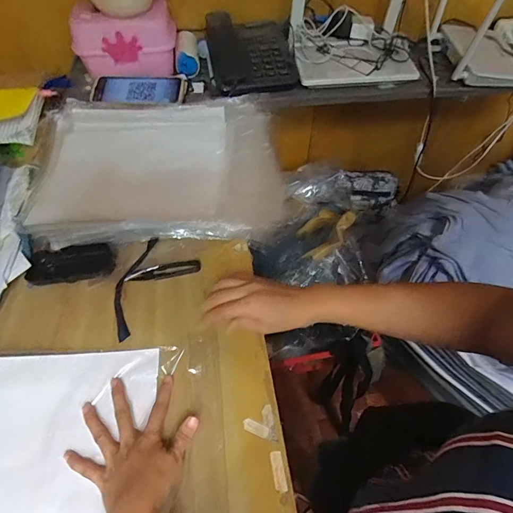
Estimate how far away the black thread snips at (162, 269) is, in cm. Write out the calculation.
Edge pixels: (124, 278), (201, 265)
Real span ≈ 11.1 cm
Apparent span = √((201 − 124)² + (278 − 265)²) = 78 px
Focal length ≈ 360 px
Depth = focal length × real span ÷ apparent span = 360 × 11.1 ÷ 78 = 51.2 cm
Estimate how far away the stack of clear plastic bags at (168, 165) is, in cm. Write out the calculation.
Edge pixels: (32, 187), (285, 184)
Real span ≈ 38.9 cm
Apparent span = √((285 − 32)² + (187 − 184)²) = 253 px
Depth = focal length × real span ÷ apparent span = 360 × 38.9 ÷ 253 = 55.4 cm
